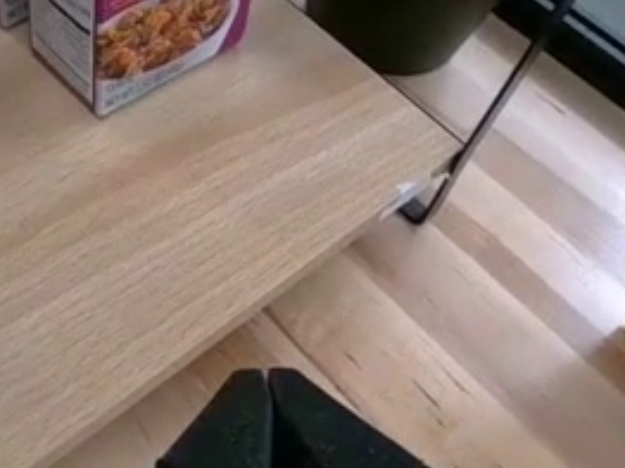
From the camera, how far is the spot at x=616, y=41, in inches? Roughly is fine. 17 in from the camera.
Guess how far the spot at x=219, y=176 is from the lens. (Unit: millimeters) About 272 mm.
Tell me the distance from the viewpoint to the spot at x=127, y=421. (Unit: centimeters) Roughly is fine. About 26 cm from the camera.
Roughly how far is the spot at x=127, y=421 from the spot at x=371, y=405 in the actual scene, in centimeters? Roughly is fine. I get 9 cm.
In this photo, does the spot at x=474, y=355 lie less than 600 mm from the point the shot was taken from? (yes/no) Yes.
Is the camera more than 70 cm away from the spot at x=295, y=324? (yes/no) No.
